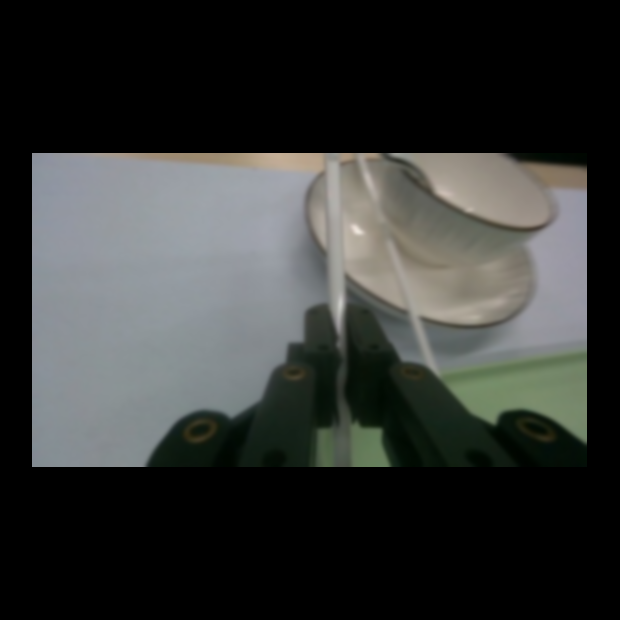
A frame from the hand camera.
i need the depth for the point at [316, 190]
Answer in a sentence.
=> The estimated depth of the point at [316, 190] from the camera is 0.223 m.
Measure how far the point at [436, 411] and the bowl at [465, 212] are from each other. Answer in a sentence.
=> The vector from the point at [436, 411] to the bowl at [465, 212] has a length of 0.142 m.
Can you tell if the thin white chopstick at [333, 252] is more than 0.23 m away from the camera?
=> no
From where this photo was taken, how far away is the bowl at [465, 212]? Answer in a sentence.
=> The z-distance from the camera to the bowl at [465, 212] is 0.160 m.
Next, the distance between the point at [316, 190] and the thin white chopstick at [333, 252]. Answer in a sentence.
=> As the crow flies, the point at [316, 190] to the thin white chopstick at [333, 252] is 0.130 m.
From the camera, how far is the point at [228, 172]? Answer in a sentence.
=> The camera is separated from the point at [228, 172] by 0.259 m.
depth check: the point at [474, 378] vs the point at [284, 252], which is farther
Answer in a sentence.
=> Of the point at [474, 378] and the point at [284, 252], the one sitting further away is the point at [284, 252].
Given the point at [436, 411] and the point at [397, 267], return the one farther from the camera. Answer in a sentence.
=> Seen from the camera, of the point at [436, 411] and the point at [397, 267] the further one is the point at [397, 267].
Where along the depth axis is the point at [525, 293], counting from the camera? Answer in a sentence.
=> The z-distance from the camera to the point at [525, 293] is 0.199 m.
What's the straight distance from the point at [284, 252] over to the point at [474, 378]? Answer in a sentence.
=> The Euclidean distance from the point at [284, 252] to the point at [474, 378] measures 0.155 m.
